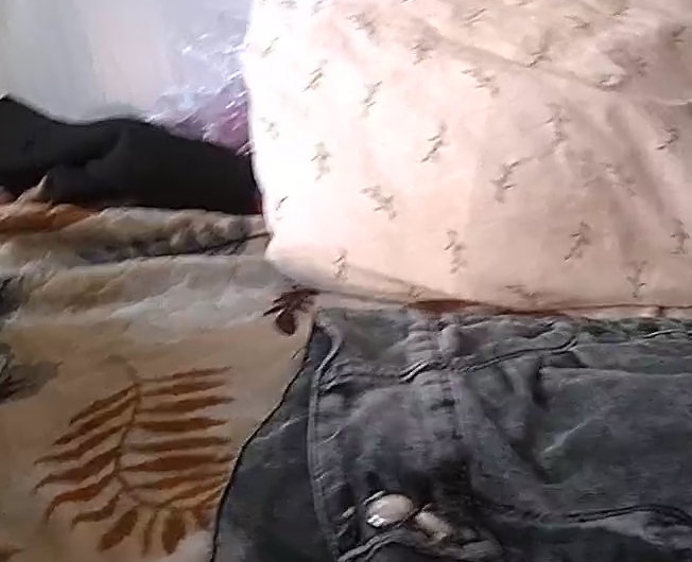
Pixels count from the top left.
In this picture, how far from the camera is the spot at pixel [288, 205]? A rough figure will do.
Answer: 44 cm from the camera.
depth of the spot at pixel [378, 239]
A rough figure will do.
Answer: It's 42 cm away.
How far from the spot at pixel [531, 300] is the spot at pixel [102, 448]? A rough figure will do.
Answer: Around 27 cm.
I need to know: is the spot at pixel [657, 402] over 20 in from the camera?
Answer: no
